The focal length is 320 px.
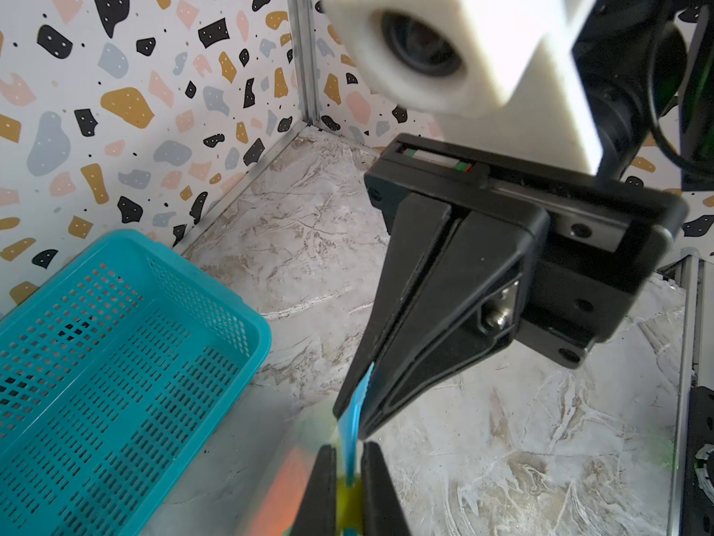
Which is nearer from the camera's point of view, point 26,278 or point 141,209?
point 26,278

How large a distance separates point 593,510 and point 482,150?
17.11 inches

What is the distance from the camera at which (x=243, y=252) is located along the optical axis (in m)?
0.509

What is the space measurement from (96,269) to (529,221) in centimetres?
47.1

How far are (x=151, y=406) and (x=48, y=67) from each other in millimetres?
361

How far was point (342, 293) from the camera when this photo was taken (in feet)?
1.568

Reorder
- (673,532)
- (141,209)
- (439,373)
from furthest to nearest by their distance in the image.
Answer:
(141,209) > (673,532) > (439,373)

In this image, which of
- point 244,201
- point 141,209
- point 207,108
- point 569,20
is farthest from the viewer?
point 244,201

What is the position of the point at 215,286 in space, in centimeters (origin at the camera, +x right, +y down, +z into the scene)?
(-16.3, 2.0, 36.0)

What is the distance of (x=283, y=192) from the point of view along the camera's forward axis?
0.576 metres

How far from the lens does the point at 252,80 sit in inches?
21.71

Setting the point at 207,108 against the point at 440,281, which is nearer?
the point at 440,281

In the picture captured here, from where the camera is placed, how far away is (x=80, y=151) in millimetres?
367

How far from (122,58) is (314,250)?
0.319 metres

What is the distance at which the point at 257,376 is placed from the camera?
1.353 ft

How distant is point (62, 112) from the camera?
1.112 ft

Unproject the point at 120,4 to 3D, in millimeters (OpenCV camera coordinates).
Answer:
(-257, -266, 350)

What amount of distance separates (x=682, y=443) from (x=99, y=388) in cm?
73.2

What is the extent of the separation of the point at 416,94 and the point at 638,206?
0.072 meters

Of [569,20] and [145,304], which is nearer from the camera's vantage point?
[569,20]

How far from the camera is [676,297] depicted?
1.628 feet

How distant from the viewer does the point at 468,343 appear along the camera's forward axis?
132 millimetres

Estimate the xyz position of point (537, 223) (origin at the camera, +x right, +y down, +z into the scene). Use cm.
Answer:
(5.3, -1.2, 9.8)
